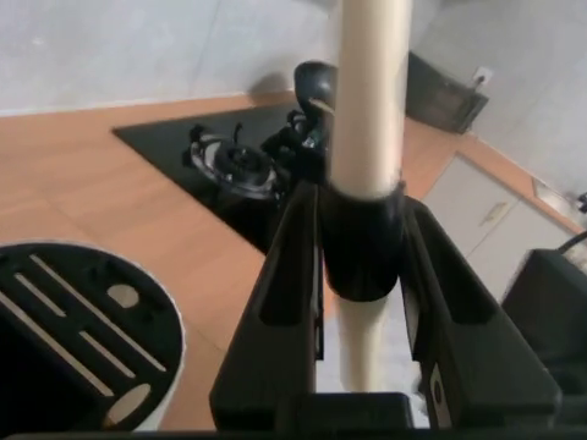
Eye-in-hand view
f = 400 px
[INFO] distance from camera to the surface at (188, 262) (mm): 569
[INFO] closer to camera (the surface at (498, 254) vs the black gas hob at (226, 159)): black gas hob at (226, 159)
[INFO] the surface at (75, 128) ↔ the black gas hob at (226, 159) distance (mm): 253
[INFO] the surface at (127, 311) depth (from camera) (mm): 251
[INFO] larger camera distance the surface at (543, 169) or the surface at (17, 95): surface at (543, 169)
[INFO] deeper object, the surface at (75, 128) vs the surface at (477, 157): surface at (477, 157)
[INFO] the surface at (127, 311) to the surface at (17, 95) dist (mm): 572
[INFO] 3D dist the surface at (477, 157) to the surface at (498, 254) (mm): 431
